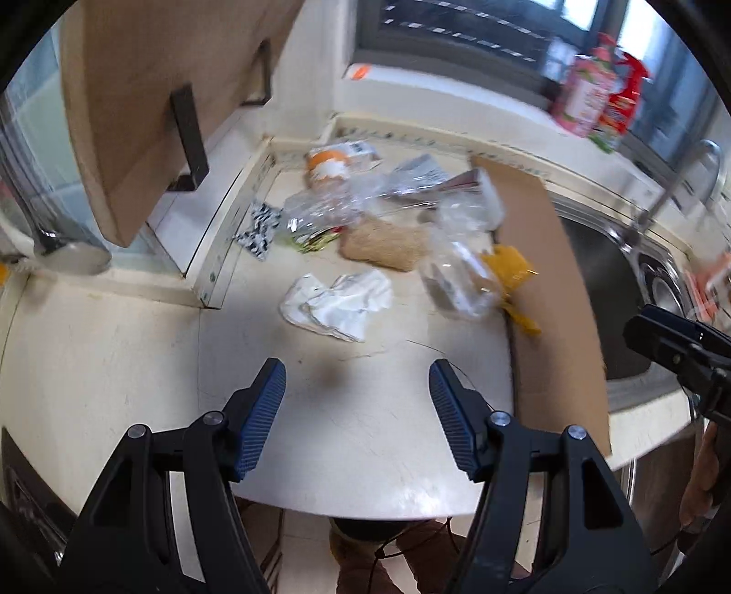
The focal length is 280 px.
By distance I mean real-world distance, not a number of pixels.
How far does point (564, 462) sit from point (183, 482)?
0.291 metres

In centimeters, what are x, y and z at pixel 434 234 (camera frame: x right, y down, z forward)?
(8.5, -6.2, 32.0)

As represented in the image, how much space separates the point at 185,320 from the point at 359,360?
0.621 feet

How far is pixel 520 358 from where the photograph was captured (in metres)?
0.259

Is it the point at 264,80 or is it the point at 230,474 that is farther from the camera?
the point at 264,80

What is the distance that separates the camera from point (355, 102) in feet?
1.340

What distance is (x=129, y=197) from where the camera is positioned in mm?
120

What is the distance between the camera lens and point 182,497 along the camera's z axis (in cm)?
16.9

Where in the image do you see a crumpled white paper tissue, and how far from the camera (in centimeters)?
[340,301], 25.1 centimeters

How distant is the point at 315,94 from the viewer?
0.318m

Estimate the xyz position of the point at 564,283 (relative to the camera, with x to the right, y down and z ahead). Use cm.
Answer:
(28.2, -0.5, 31.9)

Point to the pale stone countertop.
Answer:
[114, 365]

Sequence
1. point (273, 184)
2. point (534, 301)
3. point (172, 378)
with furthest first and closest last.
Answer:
point (273, 184), point (534, 301), point (172, 378)

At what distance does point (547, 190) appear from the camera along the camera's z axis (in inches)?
17.00

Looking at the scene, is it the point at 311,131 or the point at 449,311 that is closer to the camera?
the point at 449,311

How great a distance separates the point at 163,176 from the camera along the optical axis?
15.1 centimetres

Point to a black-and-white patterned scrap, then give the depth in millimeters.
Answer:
(260,225), 315 millimeters

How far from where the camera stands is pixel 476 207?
12.16 inches

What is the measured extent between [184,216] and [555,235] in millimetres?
501

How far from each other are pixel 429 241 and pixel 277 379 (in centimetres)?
25.1
